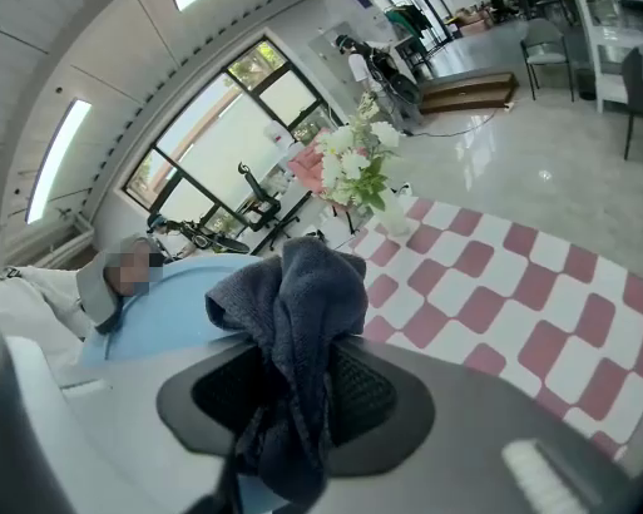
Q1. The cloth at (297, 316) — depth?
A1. 0.089 m.

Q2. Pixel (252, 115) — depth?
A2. 2.498 m.

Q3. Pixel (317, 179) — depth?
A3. 1.874 m.

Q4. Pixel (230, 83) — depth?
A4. 2.103 m.

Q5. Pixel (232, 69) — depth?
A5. 1.995 m.

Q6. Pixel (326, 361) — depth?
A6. 0.095 m.

